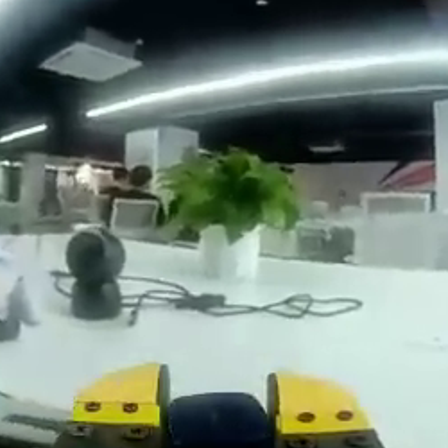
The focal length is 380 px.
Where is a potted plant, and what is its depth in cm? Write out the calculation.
Location: (230, 194)
Edge pixels: (177, 227), (296, 199)
Span in pixels = sqrt((296 - 177)**2 + (227 - 199)**2) = 122 px
Physical span ~ 28.8 cm
Depth = focal length * physical span / span in pixels = 380 * 28.8 / 122 = 89.7 cm
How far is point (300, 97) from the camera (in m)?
4.535
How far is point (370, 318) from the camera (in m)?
0.553
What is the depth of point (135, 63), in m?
3.777
